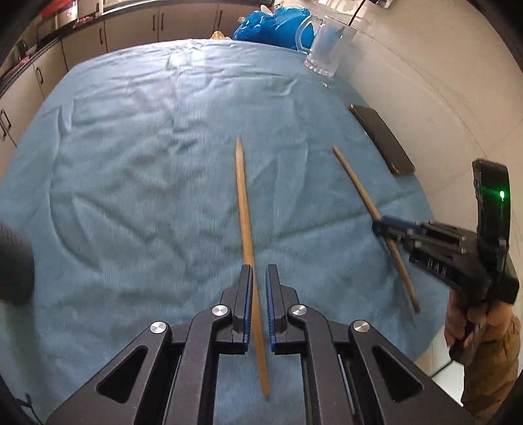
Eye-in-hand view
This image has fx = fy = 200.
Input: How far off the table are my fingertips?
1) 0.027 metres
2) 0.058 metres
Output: 1)
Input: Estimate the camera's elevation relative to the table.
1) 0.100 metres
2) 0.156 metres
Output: 2)
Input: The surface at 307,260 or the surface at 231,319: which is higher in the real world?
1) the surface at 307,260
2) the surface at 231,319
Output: 2)
